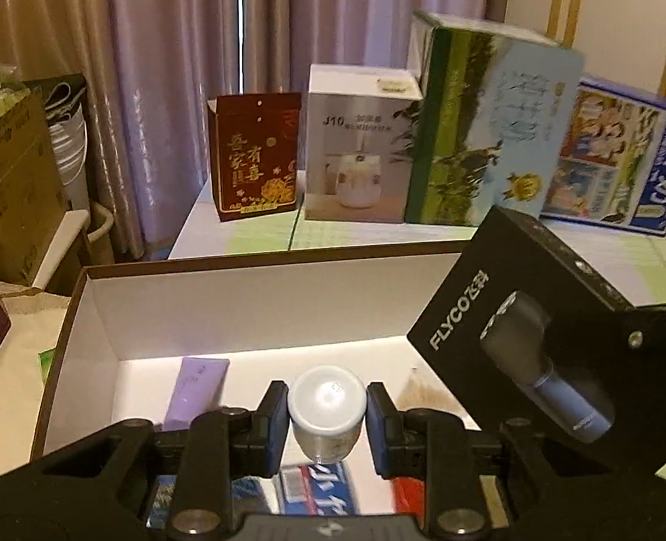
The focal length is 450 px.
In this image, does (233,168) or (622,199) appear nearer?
(233,168)

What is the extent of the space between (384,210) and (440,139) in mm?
122

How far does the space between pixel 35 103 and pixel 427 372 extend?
1.16 m

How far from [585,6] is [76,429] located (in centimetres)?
113.1

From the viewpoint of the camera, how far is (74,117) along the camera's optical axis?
3.799ft

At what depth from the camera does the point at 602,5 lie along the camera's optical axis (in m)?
0.70

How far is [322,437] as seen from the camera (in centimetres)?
13.3

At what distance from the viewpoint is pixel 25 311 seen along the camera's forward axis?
0.79 metres

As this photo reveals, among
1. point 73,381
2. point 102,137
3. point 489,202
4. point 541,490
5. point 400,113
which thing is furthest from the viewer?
point 102,137

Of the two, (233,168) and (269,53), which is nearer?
(233,168)

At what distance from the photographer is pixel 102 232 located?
4.638ft

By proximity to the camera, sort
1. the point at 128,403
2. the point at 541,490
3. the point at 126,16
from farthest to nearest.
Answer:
1. the point at 126,16
2. the point at 128,403
3. the point at 541,490

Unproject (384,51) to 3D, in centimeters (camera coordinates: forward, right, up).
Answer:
(128.7, 16.0, 68.4)

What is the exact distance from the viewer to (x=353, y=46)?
50.29 inches

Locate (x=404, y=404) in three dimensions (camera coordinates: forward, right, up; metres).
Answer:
(0.364, 0.060, -0.112)

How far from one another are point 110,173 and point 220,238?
115.2cm

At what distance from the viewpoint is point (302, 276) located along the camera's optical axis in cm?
36.8

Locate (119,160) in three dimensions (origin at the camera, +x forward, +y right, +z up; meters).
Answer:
(1.431, -0.747, 0.391)

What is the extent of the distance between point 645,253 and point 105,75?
1.52m

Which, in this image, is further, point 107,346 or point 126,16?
point 126,16

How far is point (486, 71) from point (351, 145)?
18.4cm

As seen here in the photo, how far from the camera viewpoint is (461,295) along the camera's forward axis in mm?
187

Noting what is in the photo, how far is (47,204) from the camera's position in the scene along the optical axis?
105.6 cm
